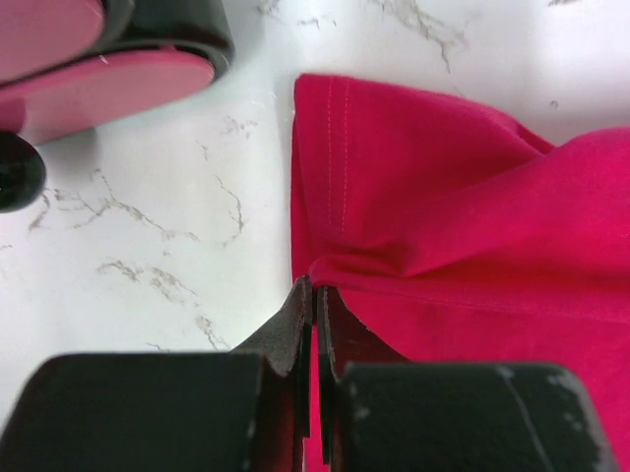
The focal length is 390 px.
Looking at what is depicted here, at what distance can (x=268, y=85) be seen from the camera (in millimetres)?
157

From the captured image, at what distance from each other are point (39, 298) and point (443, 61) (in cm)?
21.4

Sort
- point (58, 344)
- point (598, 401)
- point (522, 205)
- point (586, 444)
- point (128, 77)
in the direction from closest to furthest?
point (586, 444)
point (128, 77)
point (522, 205)
point (598, 401)
point (58, 344)

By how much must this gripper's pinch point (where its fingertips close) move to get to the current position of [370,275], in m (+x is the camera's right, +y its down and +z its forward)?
(0.022, -0.003, 0.005)

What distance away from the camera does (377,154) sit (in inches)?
5.99

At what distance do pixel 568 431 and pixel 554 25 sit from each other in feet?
0.52

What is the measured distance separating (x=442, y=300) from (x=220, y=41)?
4.79 inches

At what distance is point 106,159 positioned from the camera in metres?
0.17

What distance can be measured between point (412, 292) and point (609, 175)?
3.12 inches

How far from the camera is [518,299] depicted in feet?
0.49

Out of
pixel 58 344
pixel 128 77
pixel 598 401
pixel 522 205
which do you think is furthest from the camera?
pixel 58 344

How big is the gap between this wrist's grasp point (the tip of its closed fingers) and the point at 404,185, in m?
0.05

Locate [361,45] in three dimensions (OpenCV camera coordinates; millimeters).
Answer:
(16, -75, 150)

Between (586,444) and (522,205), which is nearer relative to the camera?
(586,444)

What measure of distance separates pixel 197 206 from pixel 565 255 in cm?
15.0

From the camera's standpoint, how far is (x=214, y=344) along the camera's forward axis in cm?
18.0

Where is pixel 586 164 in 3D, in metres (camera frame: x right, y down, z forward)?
(0.092, -0.025, 0.133)

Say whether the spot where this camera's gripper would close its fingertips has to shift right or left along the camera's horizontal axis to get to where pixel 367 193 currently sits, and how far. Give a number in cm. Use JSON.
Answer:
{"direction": "right", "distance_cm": 2.1}

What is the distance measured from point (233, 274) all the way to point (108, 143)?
81mm

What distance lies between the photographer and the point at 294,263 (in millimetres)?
166

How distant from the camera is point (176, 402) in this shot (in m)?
0.03

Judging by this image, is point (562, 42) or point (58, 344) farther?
point (58, 344)

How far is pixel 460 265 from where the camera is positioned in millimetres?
151

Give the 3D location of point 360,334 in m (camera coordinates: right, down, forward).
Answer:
(0.009, 0.023, 0.089)

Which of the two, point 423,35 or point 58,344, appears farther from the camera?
point 58,344

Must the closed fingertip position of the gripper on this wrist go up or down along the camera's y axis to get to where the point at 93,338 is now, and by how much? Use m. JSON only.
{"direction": "down", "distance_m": 0.031}

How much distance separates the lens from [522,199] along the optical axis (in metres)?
0.14
